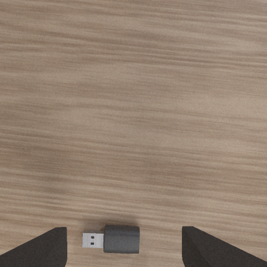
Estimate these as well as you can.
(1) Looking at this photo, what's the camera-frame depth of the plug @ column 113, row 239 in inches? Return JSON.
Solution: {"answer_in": 6.0}
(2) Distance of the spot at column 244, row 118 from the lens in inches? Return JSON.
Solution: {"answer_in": 6.5}
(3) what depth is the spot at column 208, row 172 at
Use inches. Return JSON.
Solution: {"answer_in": 6.5}
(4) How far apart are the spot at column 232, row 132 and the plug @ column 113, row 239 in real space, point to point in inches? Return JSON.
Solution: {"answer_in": 3.6}
